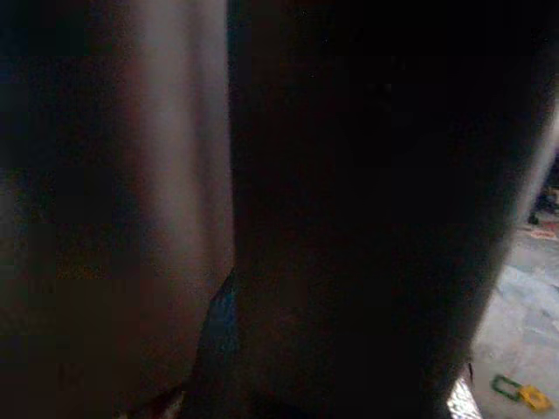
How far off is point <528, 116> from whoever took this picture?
Approximately 4.7 cm.
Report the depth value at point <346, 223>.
I'd estimate 5.2 cm.
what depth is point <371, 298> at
It's about 5.5 cm away.
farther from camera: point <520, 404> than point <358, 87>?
yes
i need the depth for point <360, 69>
About 4.6 cm from the camera.
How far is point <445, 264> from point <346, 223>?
1.6 cm or so.
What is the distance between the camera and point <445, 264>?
Roughly 5.2 cm from the viewpoint.
